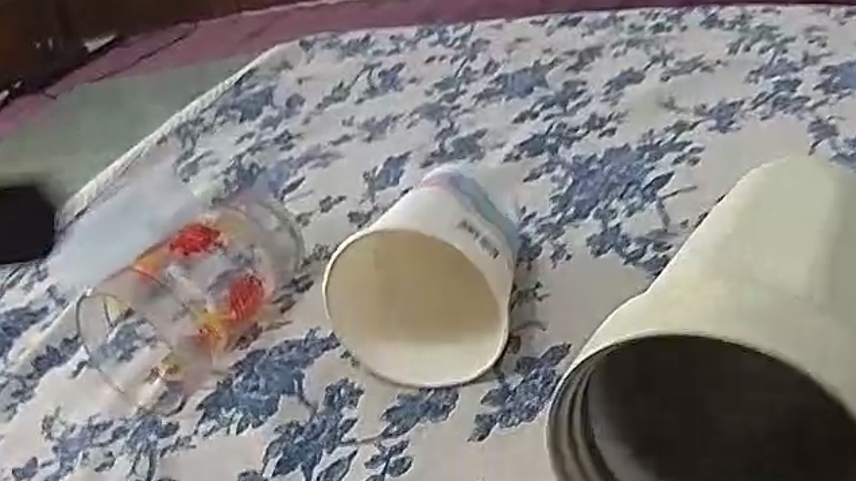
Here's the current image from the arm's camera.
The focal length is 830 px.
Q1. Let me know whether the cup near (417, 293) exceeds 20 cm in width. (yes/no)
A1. no

